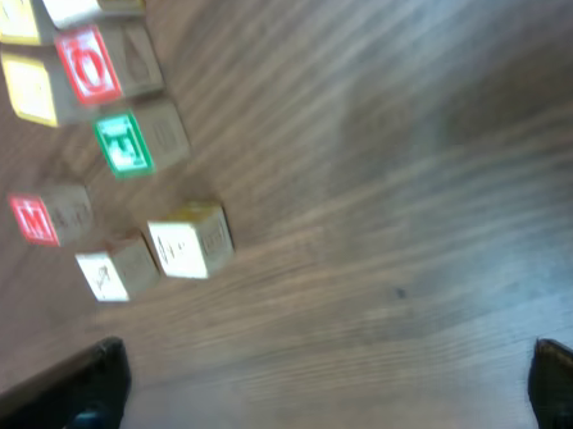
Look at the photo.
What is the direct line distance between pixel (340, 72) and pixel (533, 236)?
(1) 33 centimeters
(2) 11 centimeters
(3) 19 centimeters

(2)

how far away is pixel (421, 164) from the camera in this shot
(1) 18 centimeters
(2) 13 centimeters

(1)

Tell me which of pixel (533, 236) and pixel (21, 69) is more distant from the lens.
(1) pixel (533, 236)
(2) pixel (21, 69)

(2)

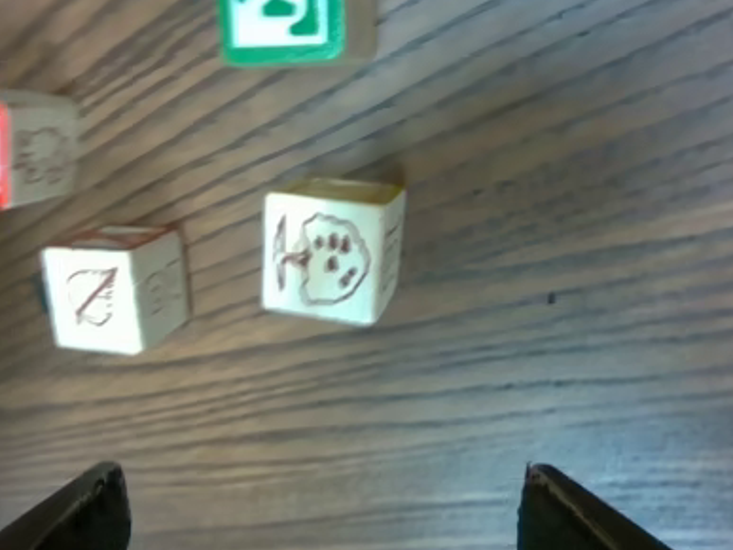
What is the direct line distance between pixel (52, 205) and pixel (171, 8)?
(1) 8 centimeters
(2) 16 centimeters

(1)

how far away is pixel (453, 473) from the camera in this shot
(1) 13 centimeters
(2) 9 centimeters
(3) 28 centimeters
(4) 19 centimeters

(4)

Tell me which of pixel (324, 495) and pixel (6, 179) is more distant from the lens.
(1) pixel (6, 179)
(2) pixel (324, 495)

(2)

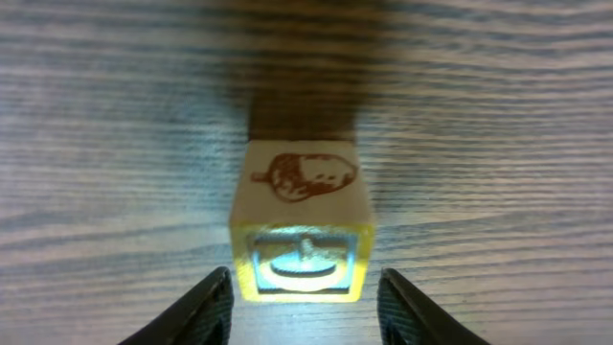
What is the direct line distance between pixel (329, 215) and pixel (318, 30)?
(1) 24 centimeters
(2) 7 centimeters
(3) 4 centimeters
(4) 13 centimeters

(3)

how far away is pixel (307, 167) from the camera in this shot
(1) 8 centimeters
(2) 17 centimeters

(1)

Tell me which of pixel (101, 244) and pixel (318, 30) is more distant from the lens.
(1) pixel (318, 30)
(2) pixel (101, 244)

(2)

